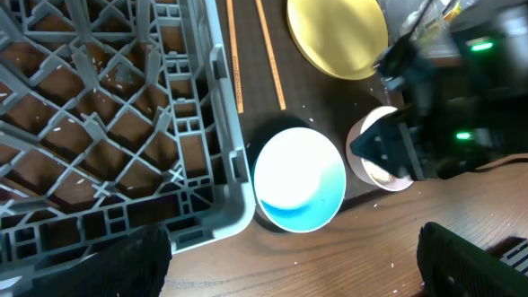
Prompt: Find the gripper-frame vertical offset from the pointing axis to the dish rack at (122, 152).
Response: Down: 7.2 cm.

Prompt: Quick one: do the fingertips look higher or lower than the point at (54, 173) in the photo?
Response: Lower.

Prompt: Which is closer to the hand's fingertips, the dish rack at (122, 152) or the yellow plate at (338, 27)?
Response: The dish rack.

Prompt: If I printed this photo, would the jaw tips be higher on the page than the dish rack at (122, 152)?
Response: No.

